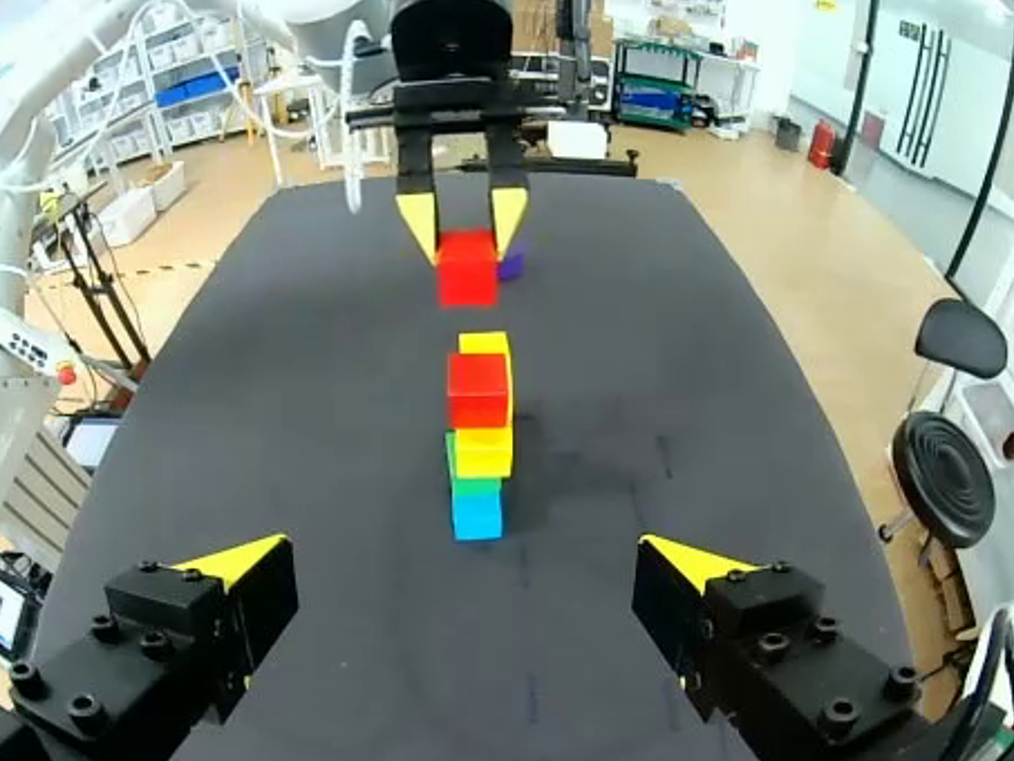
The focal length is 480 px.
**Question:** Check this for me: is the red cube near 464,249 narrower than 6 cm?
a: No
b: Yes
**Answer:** b

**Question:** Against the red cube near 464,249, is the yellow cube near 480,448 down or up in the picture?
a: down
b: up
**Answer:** a

